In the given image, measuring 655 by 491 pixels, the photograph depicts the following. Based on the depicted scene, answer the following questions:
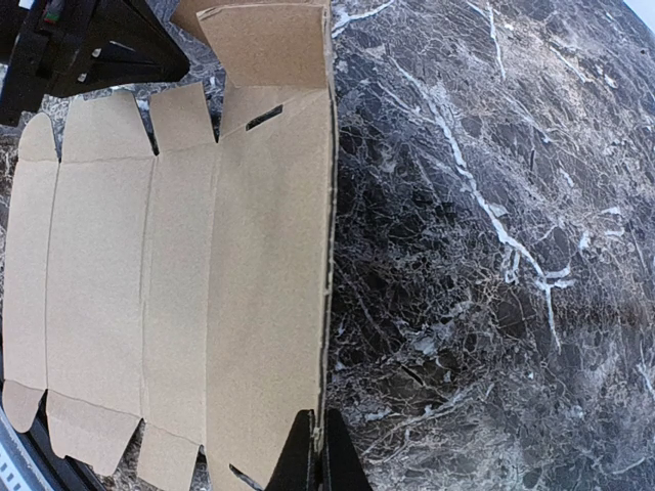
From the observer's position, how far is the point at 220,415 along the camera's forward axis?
0.166 m

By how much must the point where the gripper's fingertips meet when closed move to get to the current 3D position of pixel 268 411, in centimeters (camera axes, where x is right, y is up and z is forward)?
(-2.1, -1.7, 4.1)

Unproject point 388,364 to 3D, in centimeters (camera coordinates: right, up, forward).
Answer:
(4.1, -6.8, 19.2)

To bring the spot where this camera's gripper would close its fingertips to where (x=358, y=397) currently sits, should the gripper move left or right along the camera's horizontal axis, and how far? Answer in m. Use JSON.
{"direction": "right", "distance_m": 0.023}

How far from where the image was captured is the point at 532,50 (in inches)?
8.64

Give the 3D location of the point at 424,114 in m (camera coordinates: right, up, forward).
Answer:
(0.070, 0.087, 0.213)

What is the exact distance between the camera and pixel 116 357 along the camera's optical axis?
0.632ft

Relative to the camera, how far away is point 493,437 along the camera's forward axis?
0.595ft

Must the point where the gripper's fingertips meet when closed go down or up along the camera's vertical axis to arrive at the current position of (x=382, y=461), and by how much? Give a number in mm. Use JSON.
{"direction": "down", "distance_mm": 78}

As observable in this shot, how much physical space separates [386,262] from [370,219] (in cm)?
2.7

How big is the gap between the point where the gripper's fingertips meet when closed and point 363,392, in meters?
0.105

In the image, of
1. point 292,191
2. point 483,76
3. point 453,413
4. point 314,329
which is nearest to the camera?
point 314,329

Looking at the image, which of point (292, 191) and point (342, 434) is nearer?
point (342, 434)

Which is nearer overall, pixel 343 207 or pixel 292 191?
pixel 292 191

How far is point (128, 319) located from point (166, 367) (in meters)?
0.040

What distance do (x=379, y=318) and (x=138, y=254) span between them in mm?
151

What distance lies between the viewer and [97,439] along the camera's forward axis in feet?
0.584

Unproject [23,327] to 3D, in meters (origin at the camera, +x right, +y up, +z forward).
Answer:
(-0.220, -0.061, 0.192)

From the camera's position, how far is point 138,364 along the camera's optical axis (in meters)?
0.192

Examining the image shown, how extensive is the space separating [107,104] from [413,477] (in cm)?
31.7

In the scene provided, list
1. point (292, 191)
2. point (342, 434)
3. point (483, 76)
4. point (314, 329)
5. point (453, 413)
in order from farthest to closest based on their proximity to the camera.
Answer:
point (483, 76) → point (453, 413) → point (292, 191) → point (314, 329) → point (342, 434)

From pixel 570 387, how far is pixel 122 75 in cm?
34.3

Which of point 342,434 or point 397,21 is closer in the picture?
point 342,434

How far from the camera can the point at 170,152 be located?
0.203m

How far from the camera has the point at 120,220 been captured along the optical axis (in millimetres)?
201

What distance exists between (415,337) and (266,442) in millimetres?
104

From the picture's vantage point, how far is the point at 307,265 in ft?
0.413
